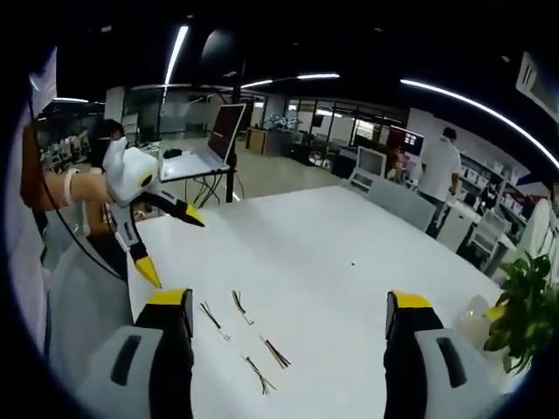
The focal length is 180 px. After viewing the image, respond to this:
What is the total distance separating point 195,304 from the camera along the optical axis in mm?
324

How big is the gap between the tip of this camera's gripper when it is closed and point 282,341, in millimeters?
256

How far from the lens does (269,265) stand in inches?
18.81

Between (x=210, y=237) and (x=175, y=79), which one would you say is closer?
(x=210, y=237)

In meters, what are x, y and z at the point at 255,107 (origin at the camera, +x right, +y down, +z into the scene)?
(-1.026, -3.536, 5.493)

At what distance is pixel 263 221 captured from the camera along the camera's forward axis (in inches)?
26.39

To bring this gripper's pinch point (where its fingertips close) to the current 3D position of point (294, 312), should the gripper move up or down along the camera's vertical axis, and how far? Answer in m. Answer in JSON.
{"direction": "down", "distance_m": 0.163}

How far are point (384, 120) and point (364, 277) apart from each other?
18.618ft

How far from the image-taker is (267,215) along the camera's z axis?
0.71 metres

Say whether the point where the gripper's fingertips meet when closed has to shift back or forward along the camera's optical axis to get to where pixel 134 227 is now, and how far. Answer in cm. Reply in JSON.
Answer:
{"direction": "forward", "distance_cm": 7.3}

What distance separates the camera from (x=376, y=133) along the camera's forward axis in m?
4.74

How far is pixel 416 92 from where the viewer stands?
10.822 ft

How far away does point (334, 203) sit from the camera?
0.93 meters

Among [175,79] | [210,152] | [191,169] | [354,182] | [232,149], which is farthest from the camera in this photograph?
[175,79]

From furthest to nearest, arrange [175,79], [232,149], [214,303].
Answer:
[175,79] > [232,149] > [214,303]

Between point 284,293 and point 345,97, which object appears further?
point 345,97

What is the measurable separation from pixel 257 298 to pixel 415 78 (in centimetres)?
447.0

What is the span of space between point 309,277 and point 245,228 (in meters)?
0.27

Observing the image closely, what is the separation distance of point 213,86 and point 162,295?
6.88 meters

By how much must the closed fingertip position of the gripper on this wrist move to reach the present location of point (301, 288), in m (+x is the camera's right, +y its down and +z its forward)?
(0.028, 0.133, 0.298)

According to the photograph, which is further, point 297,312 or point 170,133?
point 170,133

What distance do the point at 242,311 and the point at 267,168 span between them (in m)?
3.88

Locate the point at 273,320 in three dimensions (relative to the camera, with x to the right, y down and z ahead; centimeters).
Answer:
(-2.5, 22.5, 33.3)

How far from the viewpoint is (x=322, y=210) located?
0.83 m

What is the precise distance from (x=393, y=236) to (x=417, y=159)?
2822 millimetres

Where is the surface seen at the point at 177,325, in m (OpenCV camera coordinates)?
(-0.050, 0.053, 0.063)

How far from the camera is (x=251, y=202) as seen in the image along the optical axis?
0.78m
